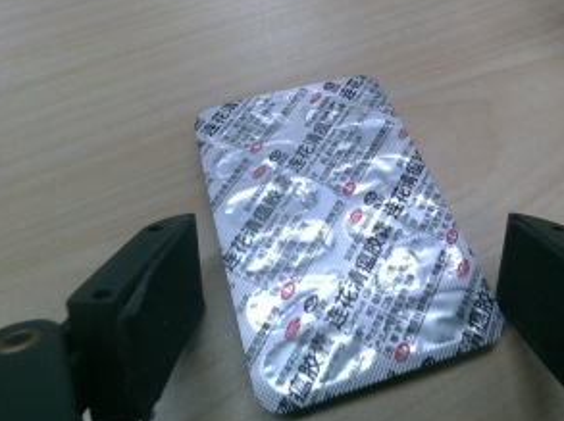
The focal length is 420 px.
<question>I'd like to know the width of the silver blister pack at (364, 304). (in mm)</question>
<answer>around 57 millimetres</answer>
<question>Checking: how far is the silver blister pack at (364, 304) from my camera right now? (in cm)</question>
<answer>around 9.6 centimetres</answer>
